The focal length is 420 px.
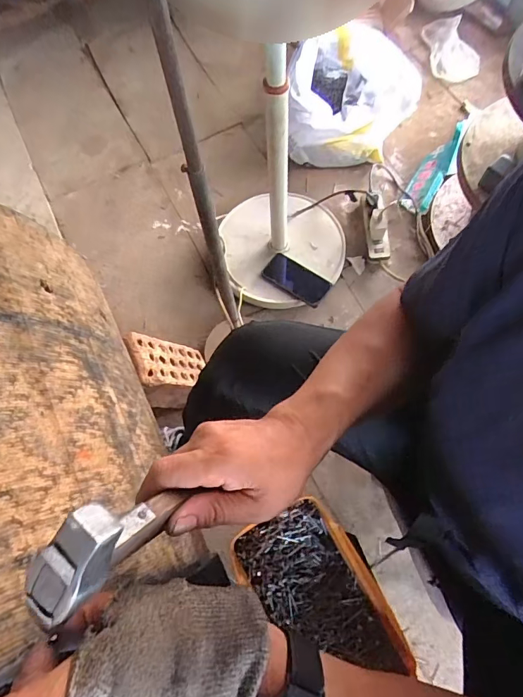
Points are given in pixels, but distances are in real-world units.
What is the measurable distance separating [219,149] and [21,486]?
112.3cm

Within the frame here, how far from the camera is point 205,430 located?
30.8 cm

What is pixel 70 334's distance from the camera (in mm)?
445

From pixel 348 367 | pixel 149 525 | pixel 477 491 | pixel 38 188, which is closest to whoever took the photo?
pixel 149 525

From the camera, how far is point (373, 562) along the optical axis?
81.6 cm

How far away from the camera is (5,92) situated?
1311mm

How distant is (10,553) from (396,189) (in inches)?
45.49

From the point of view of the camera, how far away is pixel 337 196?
107.9cm

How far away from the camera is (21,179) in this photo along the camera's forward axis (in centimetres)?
129.5

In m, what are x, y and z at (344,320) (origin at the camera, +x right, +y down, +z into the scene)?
(0.197, -0.066, 1.003)

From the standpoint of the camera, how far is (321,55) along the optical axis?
3.924 ft

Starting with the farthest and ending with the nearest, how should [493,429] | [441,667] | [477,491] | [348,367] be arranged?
[441,667] > [348,367] > [477,491] > [493,429]

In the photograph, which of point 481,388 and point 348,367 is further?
point 348,367

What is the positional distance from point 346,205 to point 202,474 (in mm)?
946

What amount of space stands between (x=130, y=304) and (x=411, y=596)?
2.828ft

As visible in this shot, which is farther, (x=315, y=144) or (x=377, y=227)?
(x=315, y=144)

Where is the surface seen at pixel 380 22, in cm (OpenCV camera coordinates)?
(34.9, -95.2, 123.0)

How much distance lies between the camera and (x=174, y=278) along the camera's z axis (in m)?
1.056

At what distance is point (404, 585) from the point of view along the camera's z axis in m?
0.801

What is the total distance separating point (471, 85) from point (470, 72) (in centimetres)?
7.3

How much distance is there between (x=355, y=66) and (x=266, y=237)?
57.0cm

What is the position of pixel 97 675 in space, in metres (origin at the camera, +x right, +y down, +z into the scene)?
(-0.076, 0.152, 0.195)

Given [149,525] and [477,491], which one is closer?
[149,525]
